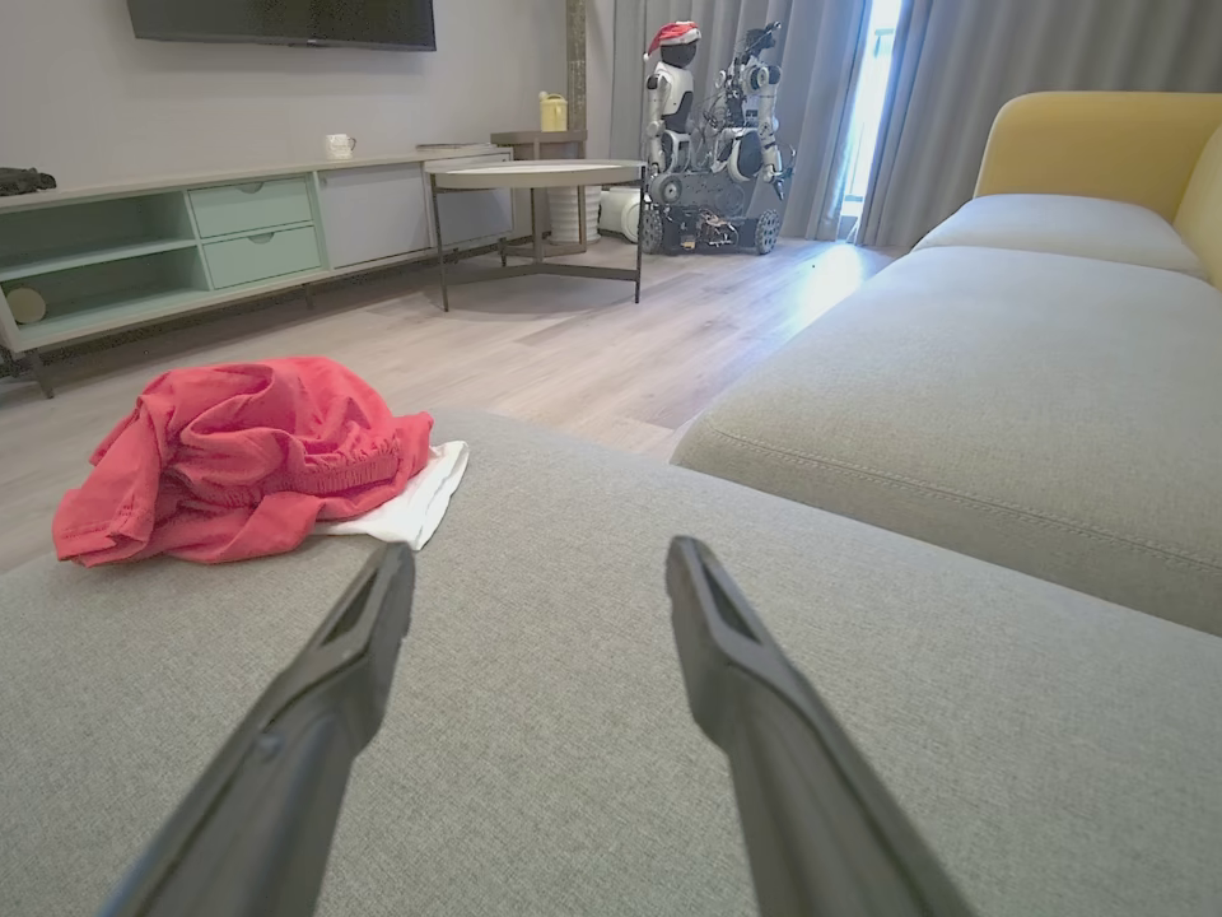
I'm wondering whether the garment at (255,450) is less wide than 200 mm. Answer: Yep.
